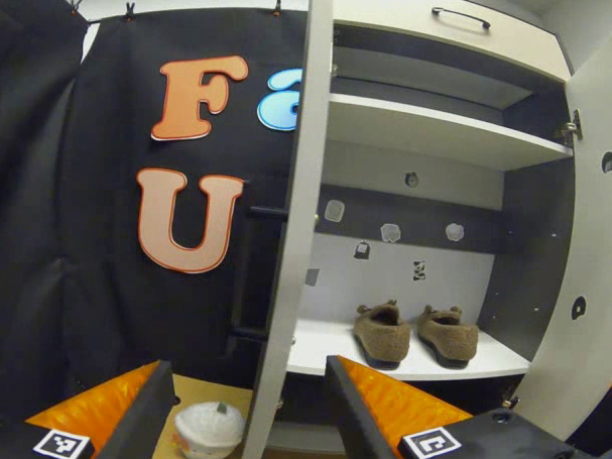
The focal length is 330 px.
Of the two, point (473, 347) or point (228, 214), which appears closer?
point (473, 347)

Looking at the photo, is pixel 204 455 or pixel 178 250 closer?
pixel 204 455

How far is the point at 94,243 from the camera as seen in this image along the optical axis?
860 millimetres

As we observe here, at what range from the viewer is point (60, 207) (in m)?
0.824

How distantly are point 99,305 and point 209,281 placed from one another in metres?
0.404

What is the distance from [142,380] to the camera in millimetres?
113

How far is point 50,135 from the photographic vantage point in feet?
2.501

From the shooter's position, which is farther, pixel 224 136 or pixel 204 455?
pixel 224 136

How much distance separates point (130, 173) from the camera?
862 millimetres

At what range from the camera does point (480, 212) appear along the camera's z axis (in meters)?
0.740

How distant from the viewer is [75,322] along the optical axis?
84.1 centimetres

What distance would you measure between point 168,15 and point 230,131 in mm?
625

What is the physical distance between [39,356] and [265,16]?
150.2 centimetres

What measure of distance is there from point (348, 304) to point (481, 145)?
504mm

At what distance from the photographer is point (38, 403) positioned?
67.1 centimetres

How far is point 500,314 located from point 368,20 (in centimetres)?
76.3

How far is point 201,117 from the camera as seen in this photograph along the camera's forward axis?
2.783ft

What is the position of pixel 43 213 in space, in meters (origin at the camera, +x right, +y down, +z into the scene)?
(-0.813, -0.052, 0.766)

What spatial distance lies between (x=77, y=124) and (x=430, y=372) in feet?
4.080

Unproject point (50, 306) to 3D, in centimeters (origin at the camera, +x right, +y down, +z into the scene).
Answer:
(-79.8, 29.5, 76.7)

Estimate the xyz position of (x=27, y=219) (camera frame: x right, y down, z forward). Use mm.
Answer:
(-836, -28, 711)
